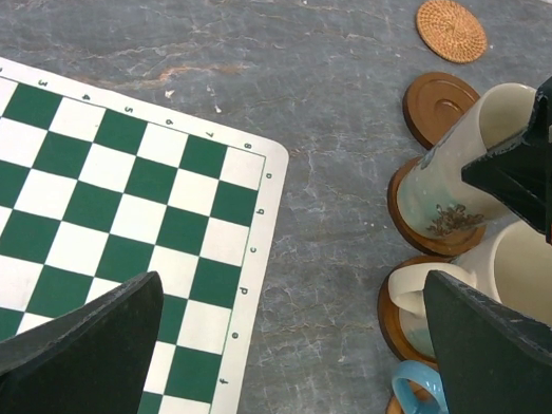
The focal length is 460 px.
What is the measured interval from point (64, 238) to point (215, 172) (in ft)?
0.445

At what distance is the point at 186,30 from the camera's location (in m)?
0.472

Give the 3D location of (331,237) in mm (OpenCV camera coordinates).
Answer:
(53, 28, 424)

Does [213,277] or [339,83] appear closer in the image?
[213,277]

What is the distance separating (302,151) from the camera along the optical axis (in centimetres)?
45.2

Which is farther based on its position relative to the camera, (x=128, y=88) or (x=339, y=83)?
(x=339, y=83)

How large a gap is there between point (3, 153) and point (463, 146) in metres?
0.361

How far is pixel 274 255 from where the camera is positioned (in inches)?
15.87

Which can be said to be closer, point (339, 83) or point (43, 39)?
point (43, 39)

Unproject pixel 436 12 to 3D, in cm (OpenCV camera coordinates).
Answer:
(20.3, -24.6, 57.6)

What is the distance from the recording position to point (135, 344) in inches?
4.87

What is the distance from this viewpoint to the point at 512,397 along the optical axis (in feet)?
0.281

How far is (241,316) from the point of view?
374 mm

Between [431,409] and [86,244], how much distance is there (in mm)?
287

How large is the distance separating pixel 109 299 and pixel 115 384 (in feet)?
0.069

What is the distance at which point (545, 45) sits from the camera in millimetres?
617

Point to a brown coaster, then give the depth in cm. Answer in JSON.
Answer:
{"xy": [415, 239], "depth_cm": 43.5}

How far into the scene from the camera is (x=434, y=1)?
1.912 ft
